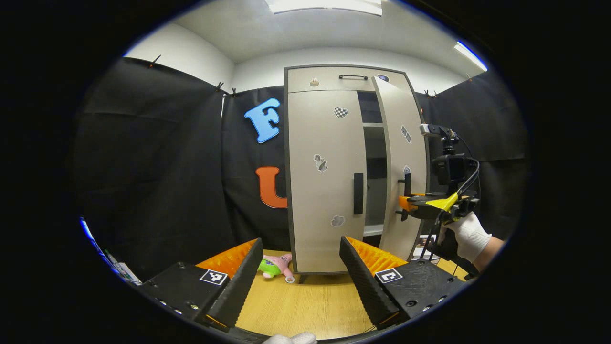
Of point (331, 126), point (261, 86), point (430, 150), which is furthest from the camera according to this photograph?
point (261, 86)

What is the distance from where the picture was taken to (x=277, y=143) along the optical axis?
119.7 cm

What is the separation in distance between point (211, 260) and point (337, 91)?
670mm

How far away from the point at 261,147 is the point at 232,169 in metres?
0.336

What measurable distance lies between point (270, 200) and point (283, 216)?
0.180 meters

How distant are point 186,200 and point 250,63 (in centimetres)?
193.5

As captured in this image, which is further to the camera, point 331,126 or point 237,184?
point 237,184

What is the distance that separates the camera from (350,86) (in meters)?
0.519

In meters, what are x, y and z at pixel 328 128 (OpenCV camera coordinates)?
(0.088, -0.194, 0.537)

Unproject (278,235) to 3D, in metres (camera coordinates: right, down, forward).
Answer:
(-0.229, 0.607, 1.221)

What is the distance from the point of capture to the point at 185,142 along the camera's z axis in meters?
0.880

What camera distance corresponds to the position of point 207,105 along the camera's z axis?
1051 mm

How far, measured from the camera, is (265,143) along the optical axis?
1.206 m

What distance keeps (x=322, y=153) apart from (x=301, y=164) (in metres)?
0.090

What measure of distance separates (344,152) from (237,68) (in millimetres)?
2026

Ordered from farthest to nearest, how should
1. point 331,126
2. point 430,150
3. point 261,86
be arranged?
point 261,86, point 430,150, point 331,126

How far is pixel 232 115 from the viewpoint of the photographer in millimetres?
1228

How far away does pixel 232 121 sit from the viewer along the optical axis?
48.27 inches

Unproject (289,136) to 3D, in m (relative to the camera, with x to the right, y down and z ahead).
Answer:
(-0.055, -0.159, 0.553)

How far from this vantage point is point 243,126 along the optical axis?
4.003 ft

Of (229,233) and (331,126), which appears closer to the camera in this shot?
(331,126)

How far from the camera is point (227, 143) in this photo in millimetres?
1225
